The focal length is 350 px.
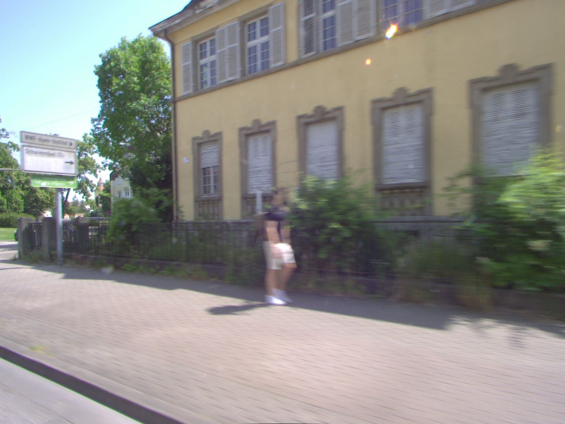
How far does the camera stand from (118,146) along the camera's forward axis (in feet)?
74.2

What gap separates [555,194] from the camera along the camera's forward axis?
16.9 ft

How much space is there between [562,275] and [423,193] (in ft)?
15.4

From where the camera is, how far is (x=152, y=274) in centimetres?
864

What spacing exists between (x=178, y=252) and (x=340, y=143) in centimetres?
543

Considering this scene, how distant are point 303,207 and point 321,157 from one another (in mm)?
5063

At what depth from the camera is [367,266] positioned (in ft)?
20.7

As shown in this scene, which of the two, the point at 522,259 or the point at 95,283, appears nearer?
the point at 522,259

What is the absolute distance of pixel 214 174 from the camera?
44.1ft

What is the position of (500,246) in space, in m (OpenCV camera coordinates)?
(3.24, 0.50, 5.15)

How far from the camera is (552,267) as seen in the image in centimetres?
481

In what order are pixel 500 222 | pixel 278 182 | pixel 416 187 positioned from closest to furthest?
1. pixel 500 222
2. pixel 416 187
3. pixel 278 182

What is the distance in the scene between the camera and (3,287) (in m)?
7.33

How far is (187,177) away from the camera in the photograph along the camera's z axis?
13850mm

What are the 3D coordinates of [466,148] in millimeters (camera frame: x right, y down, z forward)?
(4417, -1471, 8386)

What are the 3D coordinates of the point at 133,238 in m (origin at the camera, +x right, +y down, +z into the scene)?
(-4.21, 0.72, 9.78)

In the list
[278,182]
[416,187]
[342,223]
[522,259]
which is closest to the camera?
[522,259]

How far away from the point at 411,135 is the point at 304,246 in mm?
4577

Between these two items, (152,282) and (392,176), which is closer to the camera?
(152,282)

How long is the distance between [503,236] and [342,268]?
2.53 metres

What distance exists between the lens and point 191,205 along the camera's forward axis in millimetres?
13770

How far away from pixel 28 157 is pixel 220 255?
6492 millimetres

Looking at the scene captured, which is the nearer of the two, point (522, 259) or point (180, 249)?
point (522, 259)
